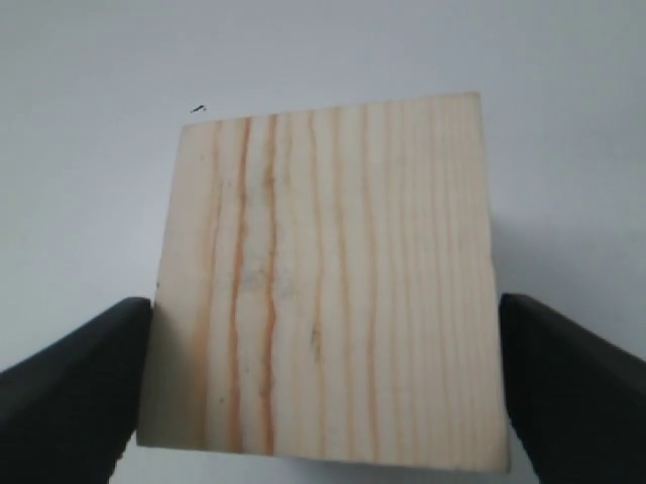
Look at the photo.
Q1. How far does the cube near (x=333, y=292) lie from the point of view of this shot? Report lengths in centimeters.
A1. 9.5 centimeters.

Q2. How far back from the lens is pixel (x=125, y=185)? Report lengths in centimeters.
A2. 23.2 centimeters.

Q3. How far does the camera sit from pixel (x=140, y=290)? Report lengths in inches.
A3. 8.3 inches.

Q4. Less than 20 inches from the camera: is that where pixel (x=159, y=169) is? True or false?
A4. True.

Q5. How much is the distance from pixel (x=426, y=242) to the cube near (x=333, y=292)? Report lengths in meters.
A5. 0.020 meters.

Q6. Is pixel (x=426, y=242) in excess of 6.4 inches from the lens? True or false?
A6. False.

